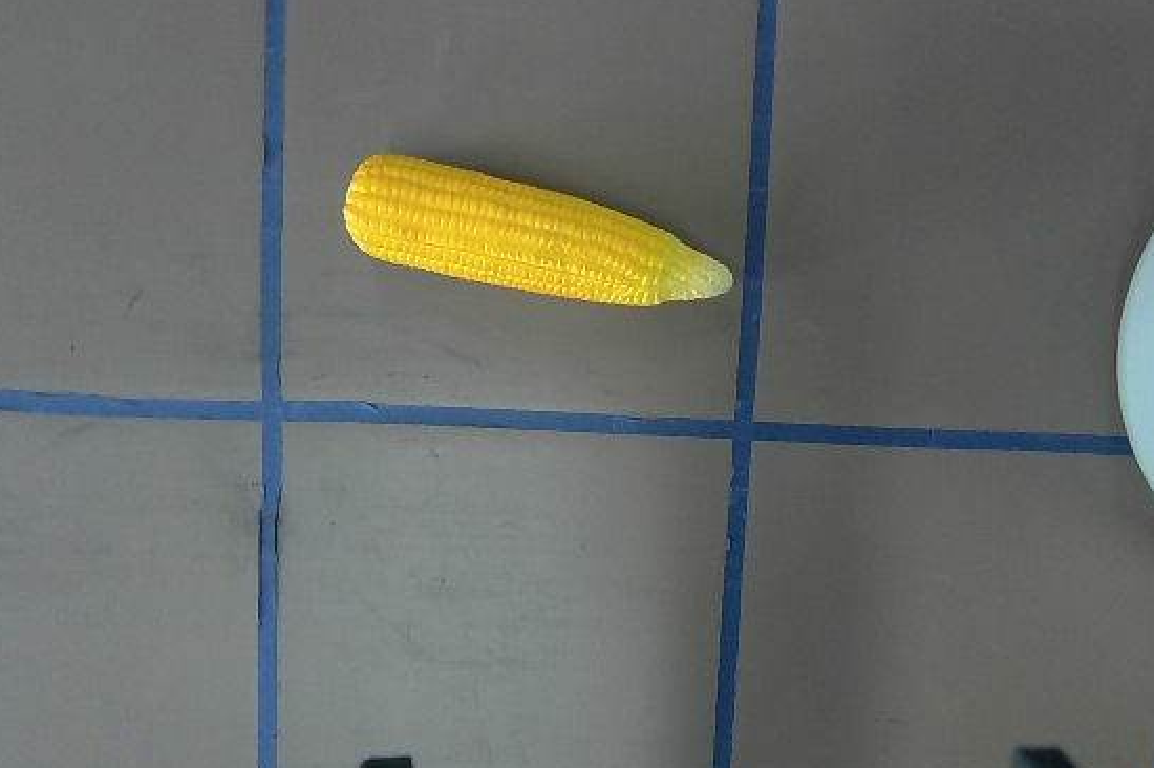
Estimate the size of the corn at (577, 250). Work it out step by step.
True span ≈ 18.2 cm
Edges: (346, 197), (728, 285)
Apparent span = sqrt((728 - 346)^2 + (285 - 197)^2) = 392 px
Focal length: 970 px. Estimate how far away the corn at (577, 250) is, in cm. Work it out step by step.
Distance from the camera = focal length * true span / apparent span = 970 * 18.2 / 392 = 45.0 cm
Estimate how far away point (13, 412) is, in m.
0.492
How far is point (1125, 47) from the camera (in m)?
0.485
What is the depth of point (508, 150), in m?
0.485
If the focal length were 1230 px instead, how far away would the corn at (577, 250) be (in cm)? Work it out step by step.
Distance from the camera = focal length * true span / apparent span = 1230 * 18.2 / 392 = 57.1 cm
